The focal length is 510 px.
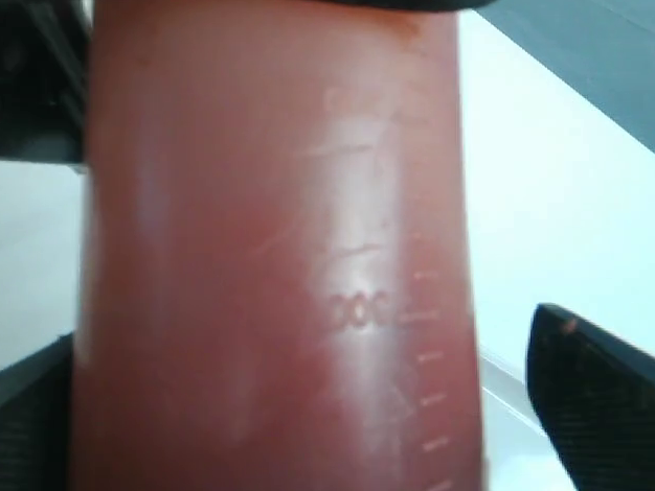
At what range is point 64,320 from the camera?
25.5cm

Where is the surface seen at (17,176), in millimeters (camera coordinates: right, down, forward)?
(-171, -39, 287)

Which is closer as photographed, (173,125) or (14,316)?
(173,125)

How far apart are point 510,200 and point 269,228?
317 millimetres

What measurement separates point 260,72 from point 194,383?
0.136 ft

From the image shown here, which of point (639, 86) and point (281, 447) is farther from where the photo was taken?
point (639, 86)

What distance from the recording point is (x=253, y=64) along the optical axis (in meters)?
0.07

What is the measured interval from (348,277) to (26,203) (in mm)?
271

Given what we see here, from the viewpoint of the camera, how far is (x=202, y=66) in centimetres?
7.0

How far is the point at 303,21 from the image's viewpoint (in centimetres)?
7.2

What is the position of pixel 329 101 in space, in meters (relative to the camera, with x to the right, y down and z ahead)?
(0.000, -0.020, 0.070)

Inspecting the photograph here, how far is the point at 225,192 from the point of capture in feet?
0.21

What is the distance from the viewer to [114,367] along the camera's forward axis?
67 mm

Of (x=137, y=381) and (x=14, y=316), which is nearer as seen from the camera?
(x=137, y=381)

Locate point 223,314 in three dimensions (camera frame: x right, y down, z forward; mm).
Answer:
(-13, 8, 63)

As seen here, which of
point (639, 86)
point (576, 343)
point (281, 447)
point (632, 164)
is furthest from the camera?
point (639, 86)

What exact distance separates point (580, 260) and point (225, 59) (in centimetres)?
32.4

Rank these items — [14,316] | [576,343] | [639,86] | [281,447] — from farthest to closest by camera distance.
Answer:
[639,86]
[14,316]
[576,343]
[281,447]

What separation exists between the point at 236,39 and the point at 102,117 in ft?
0.07

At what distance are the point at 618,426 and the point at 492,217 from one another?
26.6cm

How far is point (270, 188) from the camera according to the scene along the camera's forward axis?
6.5 cm

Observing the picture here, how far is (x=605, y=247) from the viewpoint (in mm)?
348

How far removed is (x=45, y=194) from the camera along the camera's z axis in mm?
285
